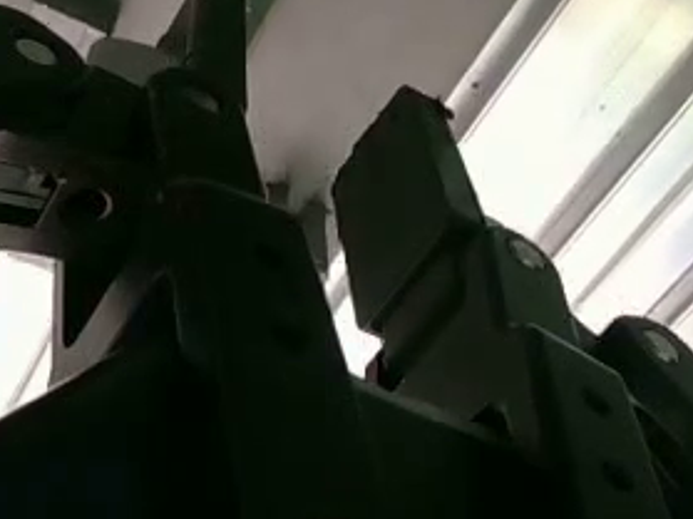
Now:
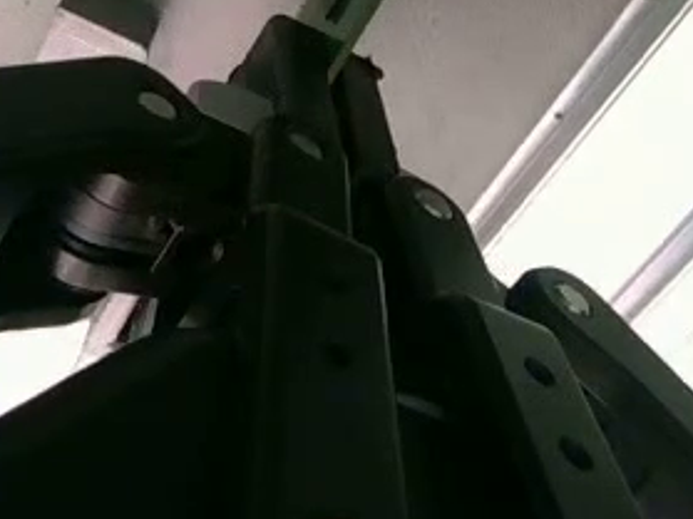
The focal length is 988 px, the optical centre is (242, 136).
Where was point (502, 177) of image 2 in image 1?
hidden
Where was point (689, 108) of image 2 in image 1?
[580, 78]
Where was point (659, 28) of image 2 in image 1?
[551, 10]
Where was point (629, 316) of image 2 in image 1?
[539, 262]
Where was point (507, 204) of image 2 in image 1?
hidden
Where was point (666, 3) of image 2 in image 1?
out of view
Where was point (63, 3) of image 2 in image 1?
out of view
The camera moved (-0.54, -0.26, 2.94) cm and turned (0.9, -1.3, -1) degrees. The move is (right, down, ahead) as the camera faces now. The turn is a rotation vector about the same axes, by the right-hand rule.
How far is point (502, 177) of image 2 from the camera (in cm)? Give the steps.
In image 1: hidden, so can't triangulate
Depth by eye ≈ 20.2 cm
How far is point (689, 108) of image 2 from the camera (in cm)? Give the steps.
In image 1: (580, 78)
Lens distortion: small
Corrected for the turn = (580, 78) rotated by (-0.9, 1.3, 1) degrees = (606, 99)
Shift in x = 606 − 689 = -83 px
Pixels from centre = 606 − 242 = 364 px
Depth = (focal length × move right − pixels from centre × move ahead) / shift = (988 × (-0.54) − 364 × 2.94) / (-83) = (-533.52 − 1070.16) / (-83) = -1603.68 / (-83) = 19.3 cm
